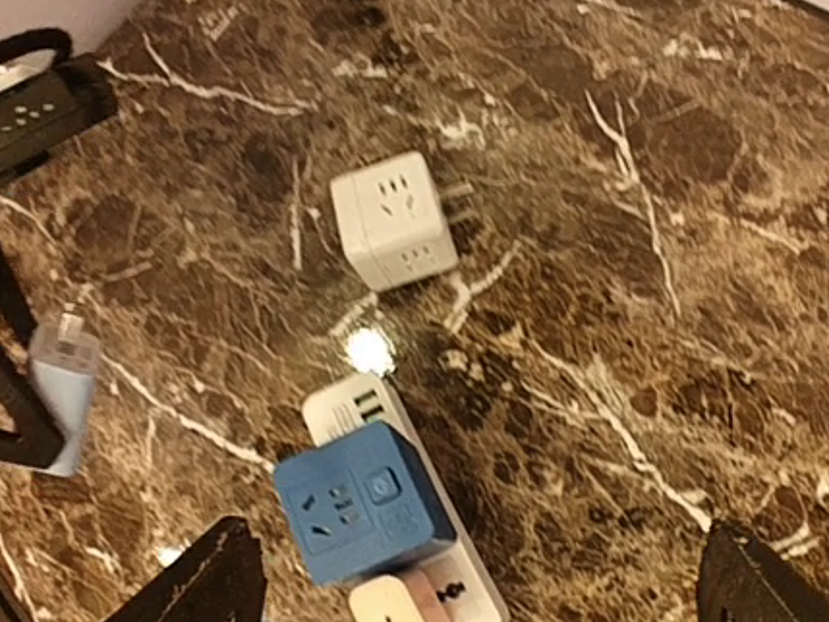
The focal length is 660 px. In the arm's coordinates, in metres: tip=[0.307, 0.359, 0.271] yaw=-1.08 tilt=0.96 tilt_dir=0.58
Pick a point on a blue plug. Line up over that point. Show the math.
Blue plug: at (364, 507)
Where the gripper would land: (546, 558)
Error right in the picture ~ -0.072 m
Error up in the picture ~ 0.022 m
Picture right, in the arm's axes = (cos(yaw), sin(yaw)) = (cos(-1.08), sin(-1.08)) = (0.471, -0.882)
Picture up, in the arm's axes = (-sin(yaw), cos(yaw)) = (0.882, 0.471)
Move = error right * picture right + error up * picture up = -0.072 * (0.471, -0.882) + 0.022 * (0.882, 0.471) = (-0.015, 0.074) m
New position = tip + move = (0.307, 0.359) + (-0.015, 0.074) = (0.292, 0.433) m
Length of the move = sqrt((-0.015)**2 + 0.074**2) = 0.076 m
Lined up before the move (within 0.02 m)? 0.076 >= 0.02, so no
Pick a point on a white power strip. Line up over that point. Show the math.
White power strip: at (337, 410)
Where the gripper would land: (546, 558)
Error right in the picture ~ -0.109 m
Error up in the picture ~ 0.079 m
Picture right, in the arm's axes = (cos(yaw), sin(yaw)) = (cos(-1.08), sin(-1.08)) = (0.471, -0.882)
Picture up, in the arm's axes = (-sin(yaw), cos(yaw)) = (0.882, 0.471)
Move = error right * picture right + error up * picture up = -0.109 * (0.471, -0.882) + 0.079 * (0.882, 0.471) = (0.018, 0.133) m
New position = tip + move = (0.307, 0.359) + (0.018, 0.133) = (0.325, 0.492) m
Length of the move = sqrt(0.018**2 + 0.133**2) = 0.134 m
Lined up before the move (within 0.02 m)? 0.134 >= 0.02, so no
